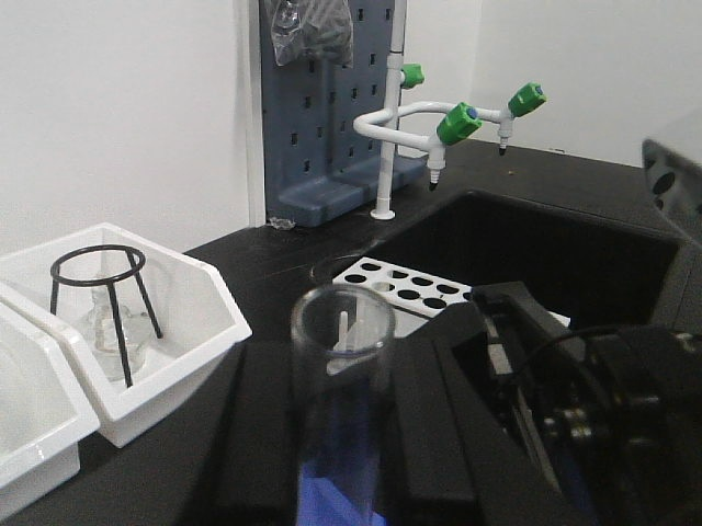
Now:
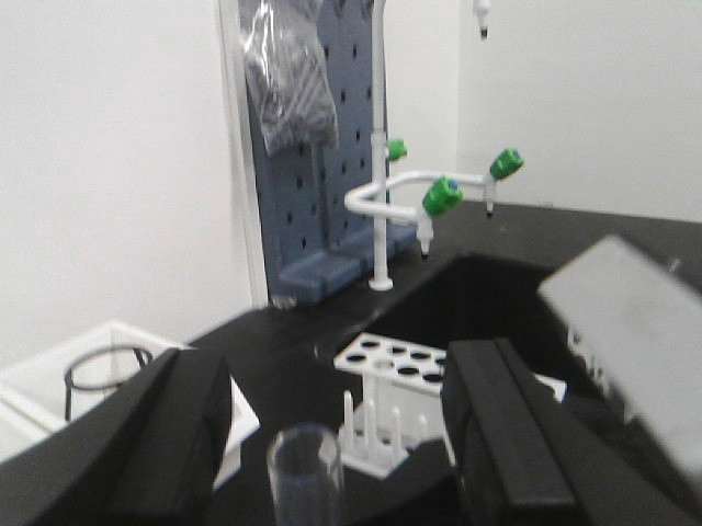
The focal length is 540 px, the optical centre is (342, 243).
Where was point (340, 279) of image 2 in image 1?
[341, 207]
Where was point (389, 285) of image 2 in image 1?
[391, 215]
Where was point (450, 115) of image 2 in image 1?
[469, 48]
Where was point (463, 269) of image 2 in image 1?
[467, 207]
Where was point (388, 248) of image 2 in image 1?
[394, 179]
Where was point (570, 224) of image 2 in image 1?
[581, 171]
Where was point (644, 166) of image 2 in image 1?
[665, 117]
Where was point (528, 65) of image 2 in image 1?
out of view
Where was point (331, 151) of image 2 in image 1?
[344, 72]
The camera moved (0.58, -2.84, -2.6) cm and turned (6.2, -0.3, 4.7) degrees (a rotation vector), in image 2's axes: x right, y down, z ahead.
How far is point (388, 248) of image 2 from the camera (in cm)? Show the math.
Same point in image 1: (394, 179)
Lens distortion: small
Without the rotation = (394, 179) rotated by (-6.2, 0.3, -4.7) degrees = (393, 234)
Disparity in y = 234 - 248 = -14 px
Pixels from centre = 234 - 243 = -9 px
Depth = (focal length × move down - pixels from centre × move ahead) / disparity = (540 × (-2.84) - (-9) × (-2.6)) / (-14) = (-1533.6 - 23.4) / (-14) = -1557 / (-14) = 111.2 cm
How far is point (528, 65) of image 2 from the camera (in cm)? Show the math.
Same point in image 1: out of view, so can't triangulate
Estimated depth ≈ 142.2 cm
